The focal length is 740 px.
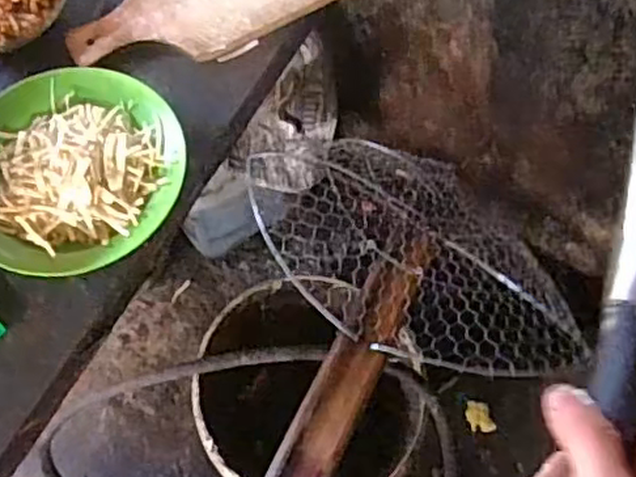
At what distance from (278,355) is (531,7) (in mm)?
612

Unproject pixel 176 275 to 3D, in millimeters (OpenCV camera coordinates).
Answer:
(-301, 79, 1558)

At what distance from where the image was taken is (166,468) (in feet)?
4.643

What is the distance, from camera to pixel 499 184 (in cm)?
147.5

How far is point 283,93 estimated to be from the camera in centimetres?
114.1

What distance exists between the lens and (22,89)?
71.6 centimetres

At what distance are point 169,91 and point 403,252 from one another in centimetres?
32.6

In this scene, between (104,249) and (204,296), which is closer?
(104,249)

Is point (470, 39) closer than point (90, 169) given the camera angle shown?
No

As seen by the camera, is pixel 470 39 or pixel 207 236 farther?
pixel 207 236

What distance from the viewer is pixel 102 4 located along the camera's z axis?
32.70 inches

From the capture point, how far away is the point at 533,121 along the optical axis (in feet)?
4.291

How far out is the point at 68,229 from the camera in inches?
25.92

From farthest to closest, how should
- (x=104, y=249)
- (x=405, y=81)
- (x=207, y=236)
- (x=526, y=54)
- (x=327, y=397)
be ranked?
(x=207, y=236) > (x=405, y=81) > (x=526, y=54) > (x=104, y=249) > (x=327, y=397)

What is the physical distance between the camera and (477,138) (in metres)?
1.421

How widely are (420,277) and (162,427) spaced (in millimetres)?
976

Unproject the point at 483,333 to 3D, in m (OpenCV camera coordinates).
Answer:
(0.123, 0.070, 0.585)

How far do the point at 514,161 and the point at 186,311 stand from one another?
71.6cm

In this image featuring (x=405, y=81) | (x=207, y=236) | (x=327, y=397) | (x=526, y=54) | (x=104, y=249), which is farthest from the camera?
(x=207, y=236)

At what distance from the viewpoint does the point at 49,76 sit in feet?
2.373

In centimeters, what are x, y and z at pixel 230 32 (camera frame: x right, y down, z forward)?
(-9.2, -22.0, 77.4)

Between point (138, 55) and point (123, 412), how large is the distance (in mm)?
859

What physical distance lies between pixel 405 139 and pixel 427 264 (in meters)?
0.893
